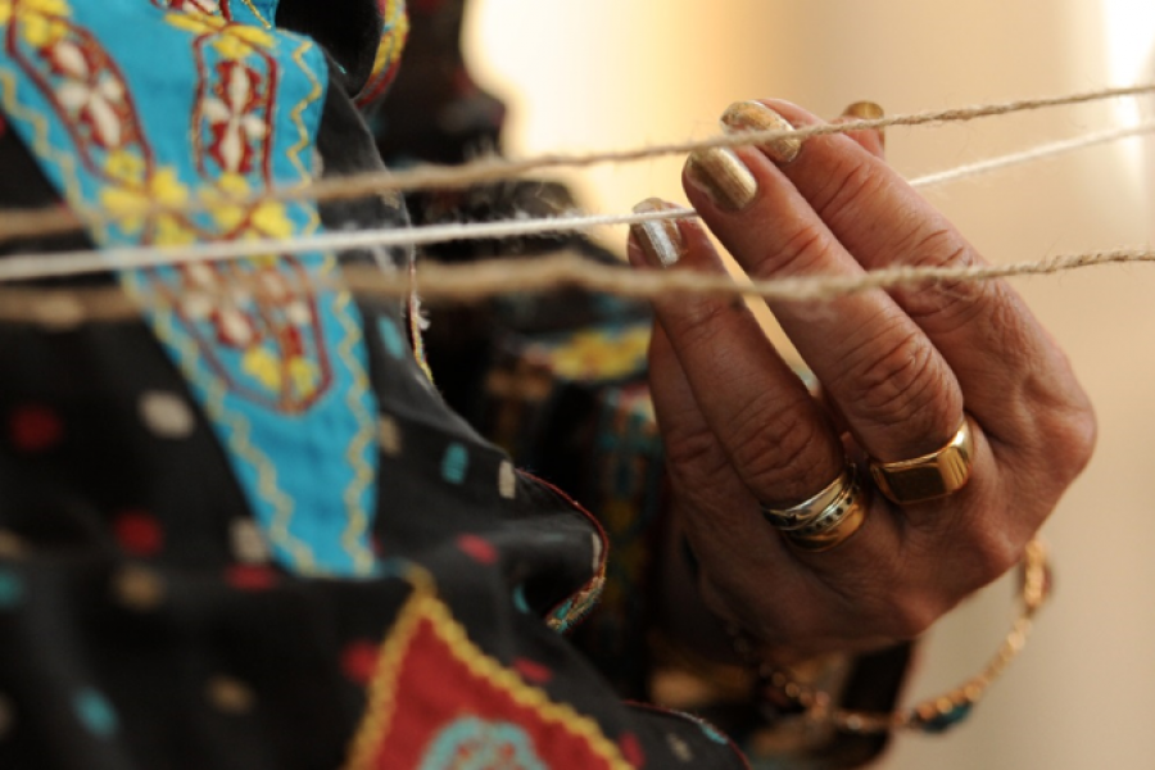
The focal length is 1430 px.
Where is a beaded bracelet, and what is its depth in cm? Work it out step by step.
Location: (929, 707)
Edges: (801, 715), (1047, 594)
Size in pixels = √((1047 − 801)² + (715 − 594)²) = 274 px
True size ≈ 6.6 cm
Distance = focal length × true size / size in pixels = 1430 × 6.6 / 274 = 34.4 cm
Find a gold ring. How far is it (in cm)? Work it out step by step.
Location: (928, 471)
Edges: (879, 490), (973, 451)
Size in pixels = √((973 − 879)² + (490 − 451)²) = 102 px
True size ≈ 1.9 cm
Distance = focal length × true size / size in pixels = 1430 × 1.9 / 102 = 26.6 cm
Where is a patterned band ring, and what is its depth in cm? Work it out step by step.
Location: (809, 506)
Edges: (771, 524), (852, 475)
Size in pixels = √((852 − 771)² + (524 − 475)²) = 95 px
True size ≈ 1.8 cm
Distance = focal length × true size / size in pixels = 1430 × 1.8 / 95 = 27.1 cm
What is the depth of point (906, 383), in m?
0.253
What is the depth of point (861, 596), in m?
0.286
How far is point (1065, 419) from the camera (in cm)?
28.0
